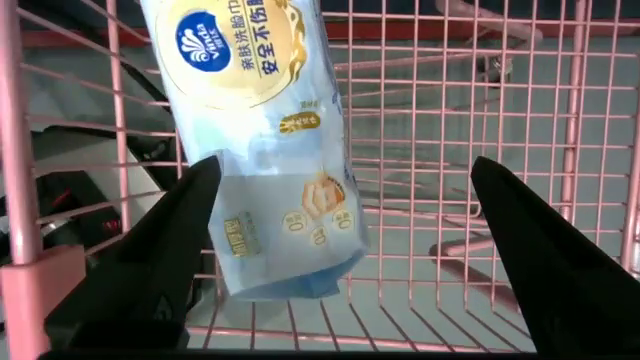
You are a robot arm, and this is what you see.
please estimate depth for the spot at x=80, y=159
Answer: 62.6 cm
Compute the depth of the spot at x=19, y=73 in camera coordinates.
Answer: 13.0 cm
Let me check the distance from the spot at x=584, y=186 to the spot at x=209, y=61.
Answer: 106.9 cm
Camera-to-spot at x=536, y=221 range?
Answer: 9.1 cm
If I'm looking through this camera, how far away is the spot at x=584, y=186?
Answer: 87.4 cm
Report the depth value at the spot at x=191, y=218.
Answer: 10.3 cm
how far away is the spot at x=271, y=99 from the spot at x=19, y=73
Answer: 10.1 cm
